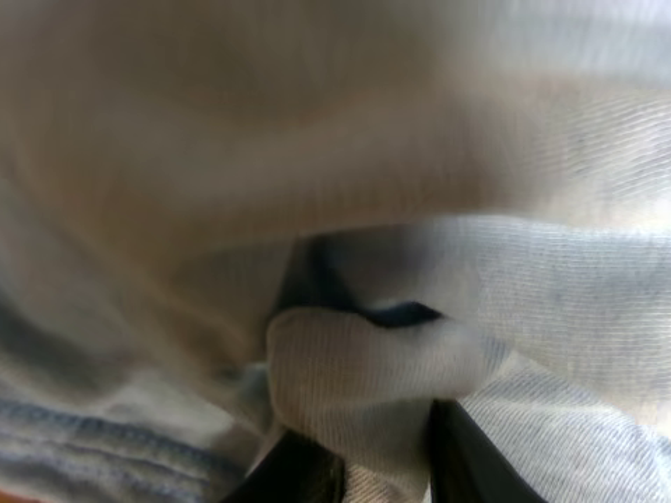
measured fingertip distance to the cloth seen at <545, 161>:
5.9 centimetres.
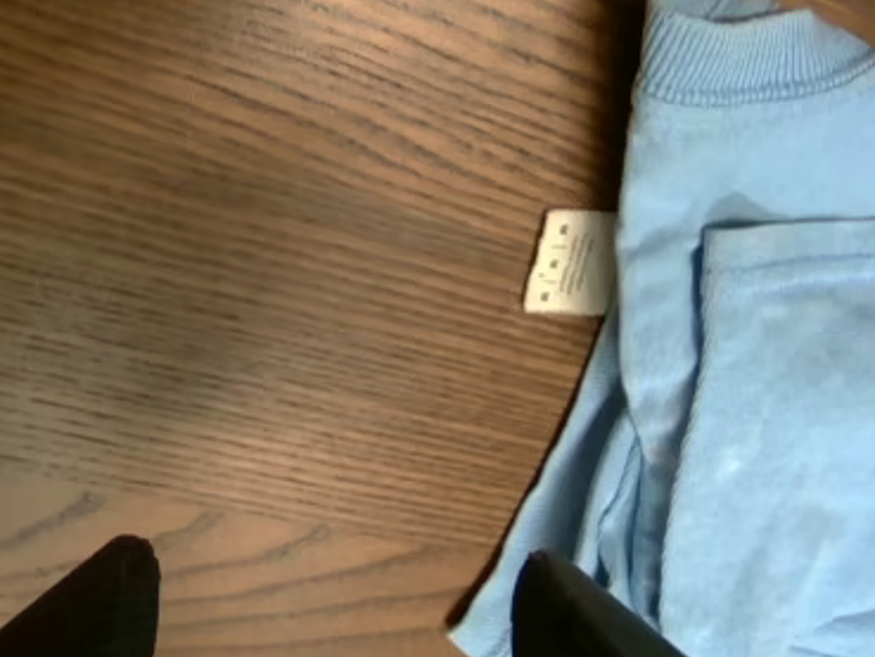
measured fingertip distance to the small white label seen at <567, 290>:
11.8 centimetres.
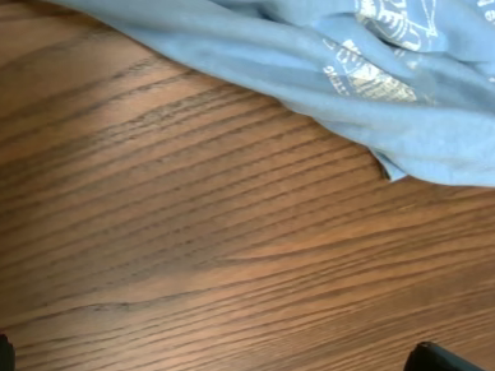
measured fingertip distance to the cloth seen at <456, 70>:
21.4 centimetres.
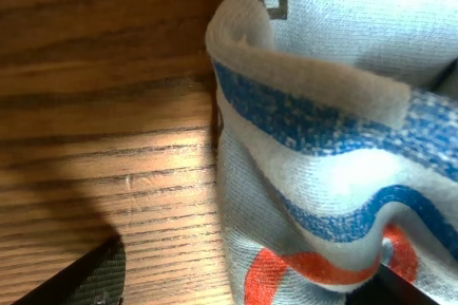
measured fingertip distance to the cloth seen at <382, 173>:
5.4 centimetres.
